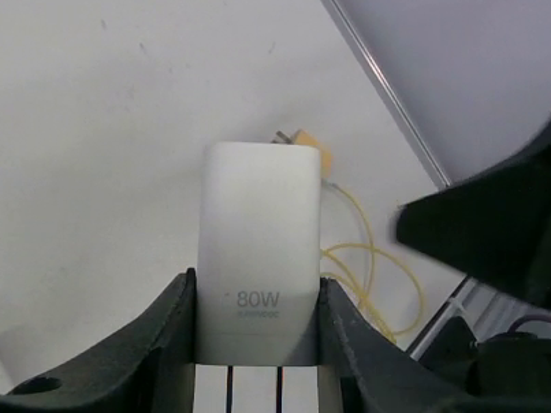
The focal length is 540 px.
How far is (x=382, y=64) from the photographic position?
2.313ft

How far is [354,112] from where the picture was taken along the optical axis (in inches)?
24.06

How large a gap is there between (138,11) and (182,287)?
416mm

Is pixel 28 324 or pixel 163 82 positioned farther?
pixel 163 82

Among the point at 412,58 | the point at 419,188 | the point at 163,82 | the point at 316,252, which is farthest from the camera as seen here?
the point at 412,58

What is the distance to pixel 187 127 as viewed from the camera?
472mm

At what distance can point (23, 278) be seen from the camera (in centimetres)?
35.3

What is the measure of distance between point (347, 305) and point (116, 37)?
1.341ft

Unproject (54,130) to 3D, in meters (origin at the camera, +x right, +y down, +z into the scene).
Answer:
(-0.164, -0.056, 0.401)

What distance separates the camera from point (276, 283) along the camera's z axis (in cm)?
13.0

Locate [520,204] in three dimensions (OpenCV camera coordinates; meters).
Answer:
(0.093, -0.001, 0.202)

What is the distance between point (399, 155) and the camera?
2.082 ft

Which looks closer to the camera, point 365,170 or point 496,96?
point 365,170

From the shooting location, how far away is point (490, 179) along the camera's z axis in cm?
19.8

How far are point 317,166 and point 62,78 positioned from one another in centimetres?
34.2

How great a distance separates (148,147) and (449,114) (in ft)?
1.36

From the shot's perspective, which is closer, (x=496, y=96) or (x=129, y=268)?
(x=129, y=268)

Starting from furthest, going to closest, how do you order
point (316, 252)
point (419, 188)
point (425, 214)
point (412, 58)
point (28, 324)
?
point (412, 58) → point (419, 188) → point (28, 324) → point (425, 214) → point (316, 252)

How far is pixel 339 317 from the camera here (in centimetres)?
11.1

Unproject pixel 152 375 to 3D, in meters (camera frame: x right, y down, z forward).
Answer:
(-0.020, 0.028, 0.087)

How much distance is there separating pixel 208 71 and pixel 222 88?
0.02m

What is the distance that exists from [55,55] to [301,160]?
35.4cm

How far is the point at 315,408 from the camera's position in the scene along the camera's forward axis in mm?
446
